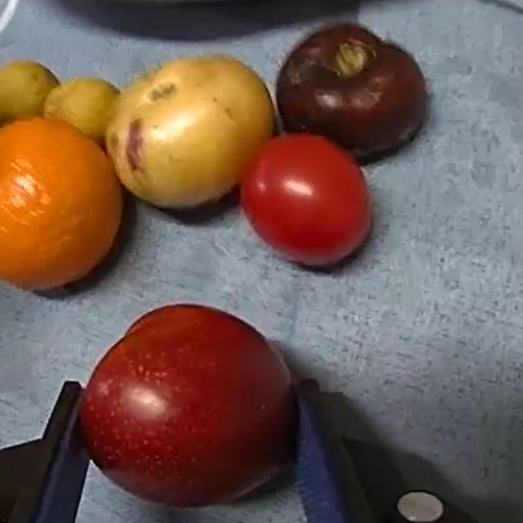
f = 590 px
> If the camera were centred on the dark red plum and should pan to centre the dark purple fruit located at x=349, y=92, which pan direction would be an error, left or right?
left
> Suppose a pointer is wrongly resting on the dark red plum instead of the red tomato located at x=305, y=199. To fix it, should it slide right or left in the picture?
right
> Suppose you stand behind the camera facing the same way. Which shoulder, left or right, is the dark purple fruit located at x=349, y=92 closer to?
right
